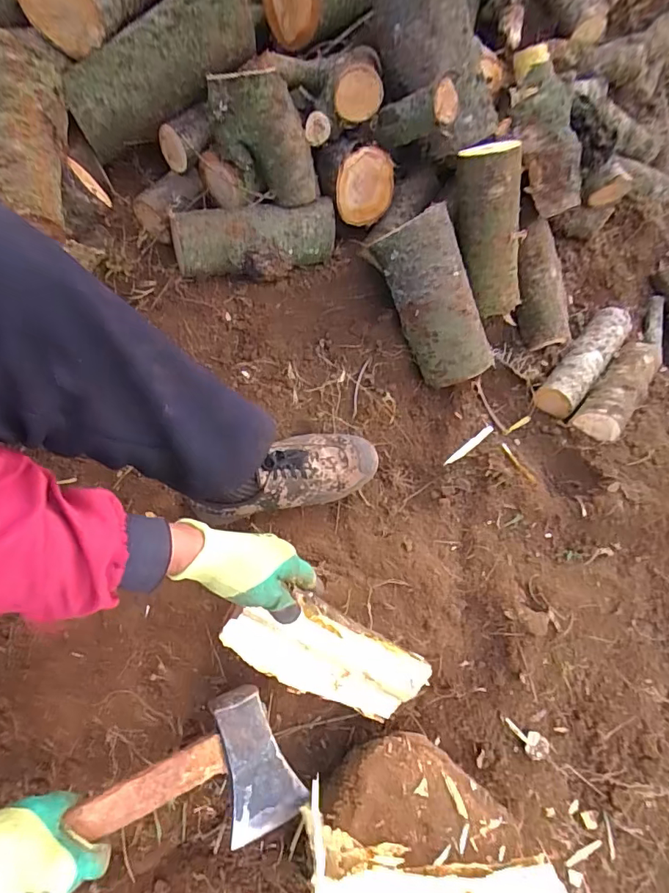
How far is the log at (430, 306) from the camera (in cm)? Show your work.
Endpoints: (404, 222), (471, 380)
Physical size: about 26.6 cm
Size in pixels = sqrt((471 - 404)^2 + (380 - 222)^2) = 172 px
Focal length: about 480 px
Distance from the camera = focal length * physical size / size in pixels = 480 * 26.6 / 172 = 74.2 cm
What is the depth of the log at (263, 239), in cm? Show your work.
Endpoints: (174, 250), (336, 234)
Physical size: about 26.3 cm
Size in pixels = sqrt((336 - 174)^2 + (250 - 234)^2) = 163 px
Distance from the camera = focal length * physical size / size in pixels = 480 * 26.3 / 163 = 77.4 cm
